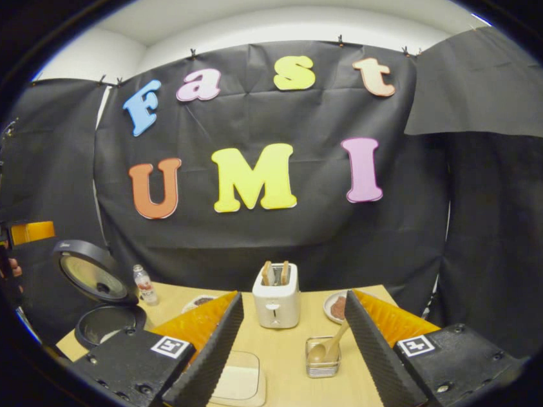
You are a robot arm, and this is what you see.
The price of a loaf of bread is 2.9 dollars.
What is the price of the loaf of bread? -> The loaf of bread costs 2.9 dollars.
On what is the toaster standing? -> The toaster is standing on the table.
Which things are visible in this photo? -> Colourful letters, dark backdrop, toaster, bottle, table, gripper fingers
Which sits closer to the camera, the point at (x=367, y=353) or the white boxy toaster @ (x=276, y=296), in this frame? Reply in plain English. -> The point at (x=367, y=353) sits closer.
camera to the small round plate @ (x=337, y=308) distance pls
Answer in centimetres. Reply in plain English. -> That's 57.7 centimeters.
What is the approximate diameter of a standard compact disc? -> About 12 centimetres
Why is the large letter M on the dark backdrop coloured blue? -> The large letter M is not blue; it is yellow.
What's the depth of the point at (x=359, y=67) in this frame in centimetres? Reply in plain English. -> Its depth is about 82.1 centimeters.
